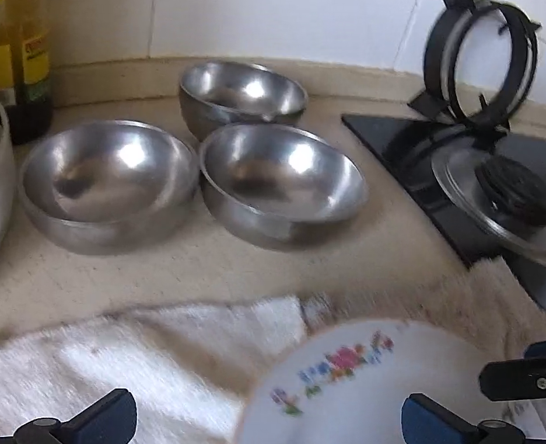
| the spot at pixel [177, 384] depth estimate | 7.8 inches |
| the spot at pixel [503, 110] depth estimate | 23.3 inches |
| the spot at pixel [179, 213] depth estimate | 10.5 inches |
